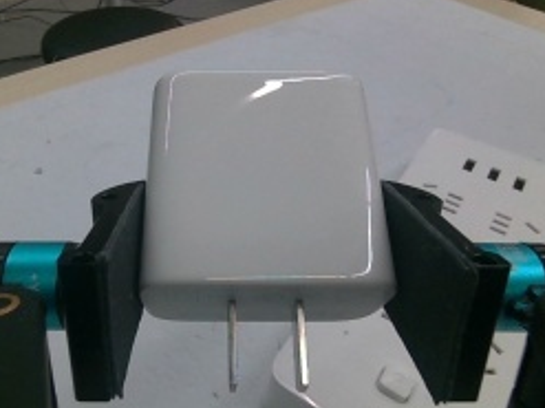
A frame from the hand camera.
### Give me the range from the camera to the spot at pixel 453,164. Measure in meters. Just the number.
0.30

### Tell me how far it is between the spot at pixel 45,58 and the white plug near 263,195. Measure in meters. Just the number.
0.97

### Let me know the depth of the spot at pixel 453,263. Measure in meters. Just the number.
0.08

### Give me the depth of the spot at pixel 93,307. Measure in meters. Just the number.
0.07

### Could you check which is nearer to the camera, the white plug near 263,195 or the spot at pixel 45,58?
white plug near 263,195

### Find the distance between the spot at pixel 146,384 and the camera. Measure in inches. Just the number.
8

